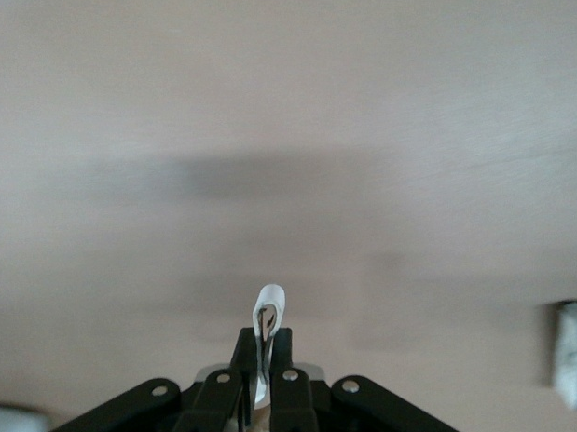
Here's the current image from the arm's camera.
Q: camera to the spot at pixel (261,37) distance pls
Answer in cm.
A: 22.2
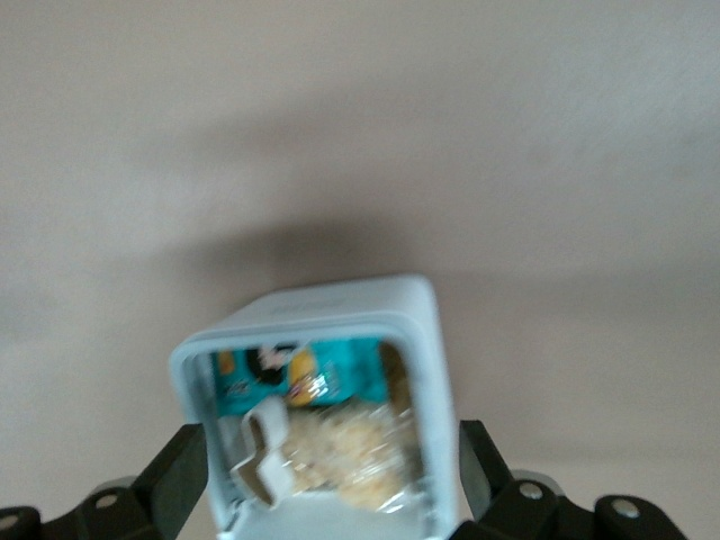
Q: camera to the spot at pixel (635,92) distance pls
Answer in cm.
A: 27.2
